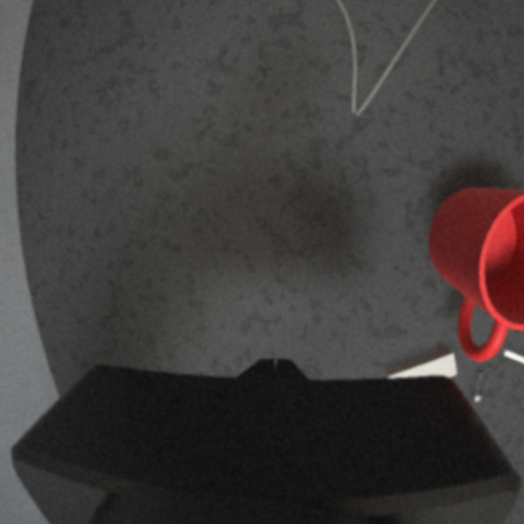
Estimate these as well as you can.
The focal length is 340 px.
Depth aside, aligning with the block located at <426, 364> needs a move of 11.0 centimetres to the right and 5.8 centimetres down.
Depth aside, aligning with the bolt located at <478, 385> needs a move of 16.9 centimetres to the right and 8.9 centimetres down.
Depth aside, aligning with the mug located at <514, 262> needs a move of 17.9 centimetres to the right and 2.5 centimetres up.
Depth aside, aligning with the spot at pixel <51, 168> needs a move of 20.8 centimetres to the left and 10.6 centimetres up.
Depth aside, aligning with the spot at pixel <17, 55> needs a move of 26.3 centimetres to the left and 22.7 centimetres up.
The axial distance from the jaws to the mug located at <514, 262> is 9.5 centimetres.
